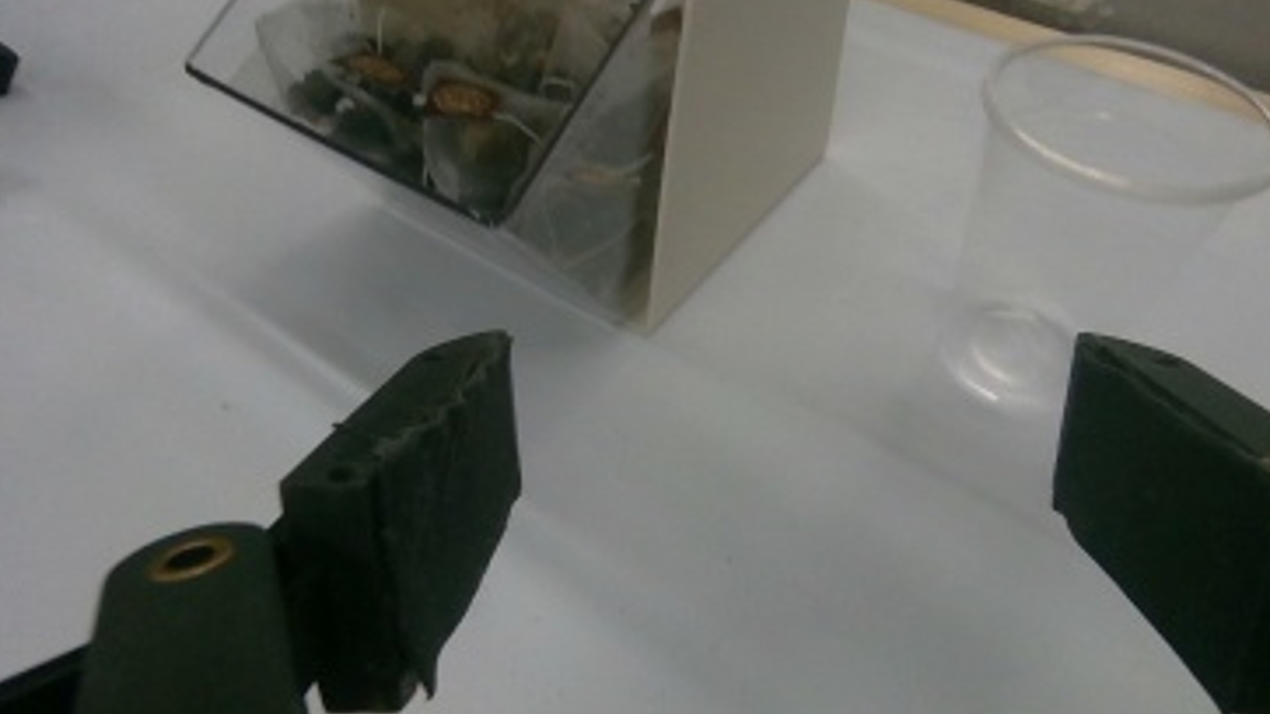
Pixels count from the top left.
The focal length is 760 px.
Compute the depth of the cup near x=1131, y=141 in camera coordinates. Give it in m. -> 0.213m
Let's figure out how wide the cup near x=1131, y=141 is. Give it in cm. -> 6.1cm
